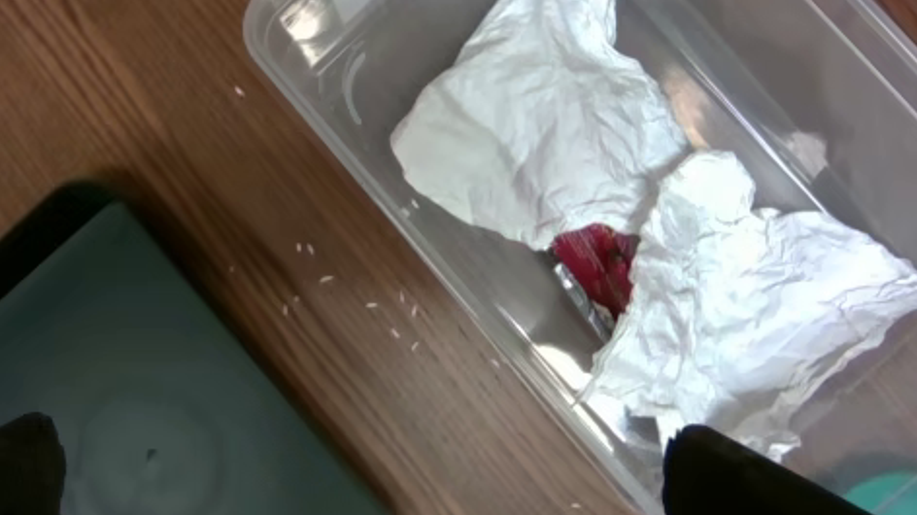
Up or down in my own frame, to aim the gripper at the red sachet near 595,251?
Down.
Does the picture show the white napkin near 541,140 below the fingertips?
Nope.
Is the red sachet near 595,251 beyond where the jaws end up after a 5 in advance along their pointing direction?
Yep.
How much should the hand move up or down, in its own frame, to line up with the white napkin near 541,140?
Down 2.4 cm.
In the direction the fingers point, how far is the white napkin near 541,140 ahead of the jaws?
22.2 cm.
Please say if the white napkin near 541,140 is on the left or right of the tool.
Right.
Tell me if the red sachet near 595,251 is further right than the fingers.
Yep.
